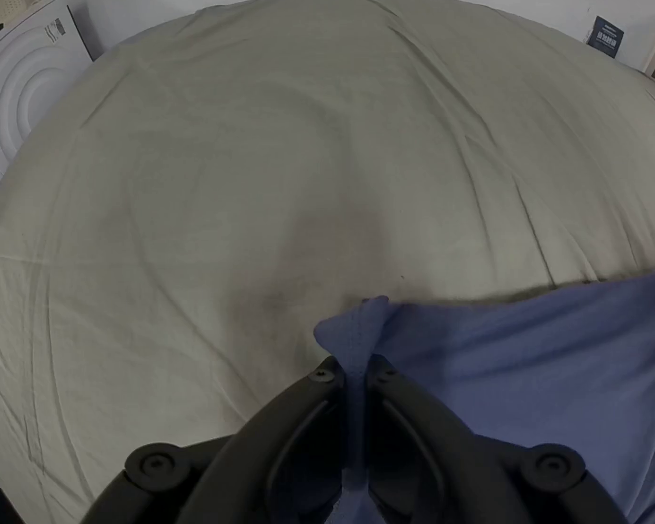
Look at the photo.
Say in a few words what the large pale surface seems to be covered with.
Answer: Wrinkled fabric
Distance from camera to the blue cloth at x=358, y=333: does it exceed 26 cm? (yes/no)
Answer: no
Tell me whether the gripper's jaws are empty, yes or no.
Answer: No, they're holding something
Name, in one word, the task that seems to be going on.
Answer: Folding
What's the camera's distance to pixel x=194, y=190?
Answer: 16.3 cm
